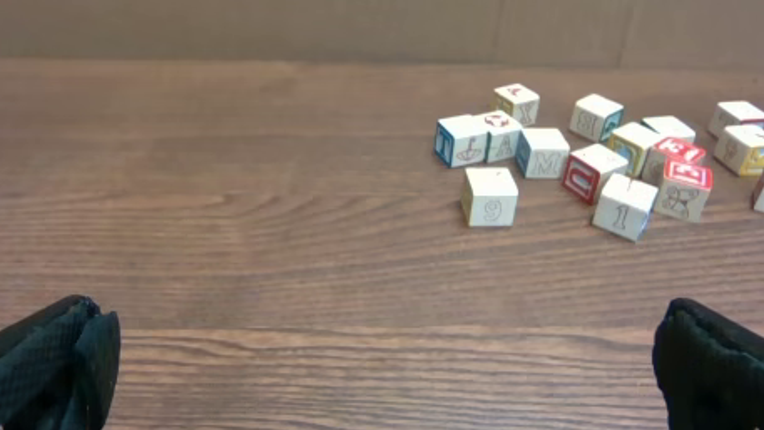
Relative to the camera, the animal cube at (490, 191) sits at a depth of 14.2 inches.
Only counting the approach direction, the lettered cube at (594, 161) is forward of the fingertip plane by 10.7 inches.
The animal cube at (490, 191) lies to the gripper's right.
Compared with the jaws, the lettered cube at (594, 161) is off to the right.
